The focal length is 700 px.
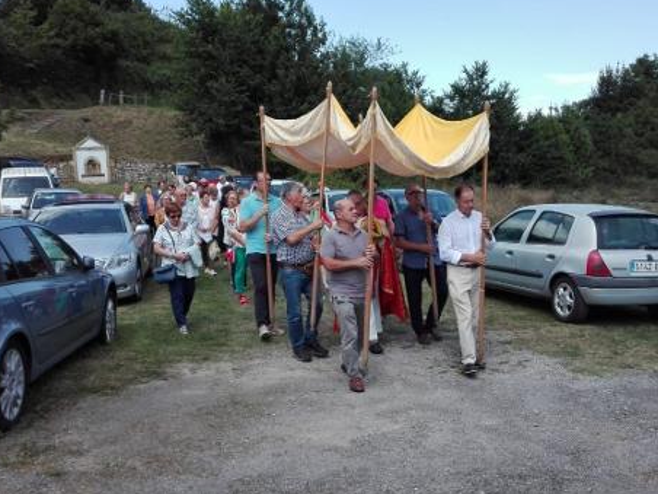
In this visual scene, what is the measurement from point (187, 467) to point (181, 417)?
37.4 inches

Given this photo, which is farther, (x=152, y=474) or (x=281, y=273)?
(x=281, y=273)

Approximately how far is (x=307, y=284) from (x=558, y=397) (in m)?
2.77

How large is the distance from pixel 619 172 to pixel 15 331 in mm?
48831

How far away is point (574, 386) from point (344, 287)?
7.30 ft

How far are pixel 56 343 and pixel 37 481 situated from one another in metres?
1.89

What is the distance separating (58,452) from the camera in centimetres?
473

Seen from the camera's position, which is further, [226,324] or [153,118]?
[153,118]

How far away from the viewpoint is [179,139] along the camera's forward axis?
45.0 metres

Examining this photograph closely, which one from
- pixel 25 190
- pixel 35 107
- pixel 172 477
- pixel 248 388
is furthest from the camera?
pixel 35 107

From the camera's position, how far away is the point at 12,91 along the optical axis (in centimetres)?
5601

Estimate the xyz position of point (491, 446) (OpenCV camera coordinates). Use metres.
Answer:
(1.12, 1.37, 4.74)

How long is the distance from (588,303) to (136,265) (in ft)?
20.7

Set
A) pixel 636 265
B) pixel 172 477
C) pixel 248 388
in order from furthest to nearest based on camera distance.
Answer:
pixel 636 265
pixel 248 388
pixel 172 477

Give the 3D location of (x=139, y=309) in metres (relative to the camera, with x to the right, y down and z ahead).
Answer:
(-2.62, 0.87, 9.79)

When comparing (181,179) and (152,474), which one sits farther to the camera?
(181,179)

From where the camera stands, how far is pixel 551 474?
4293 millimetres

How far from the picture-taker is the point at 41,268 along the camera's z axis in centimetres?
603

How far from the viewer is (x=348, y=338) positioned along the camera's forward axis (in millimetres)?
6078

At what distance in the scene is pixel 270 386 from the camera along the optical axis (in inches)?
241

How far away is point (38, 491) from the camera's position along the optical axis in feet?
13.6

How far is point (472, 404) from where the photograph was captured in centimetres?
563

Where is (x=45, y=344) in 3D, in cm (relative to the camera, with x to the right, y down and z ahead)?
(-227, 78, 573)
